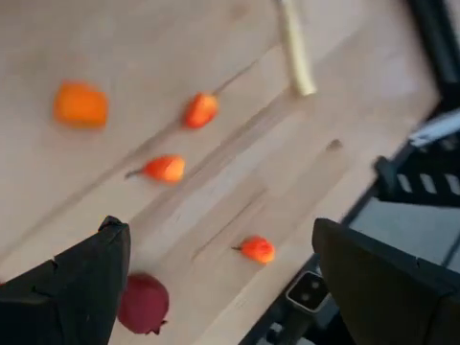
the dark red fruit distance from fingertips (metres) = 0.167
distance, fingertips to the pale knife handle (metres) = 0.315
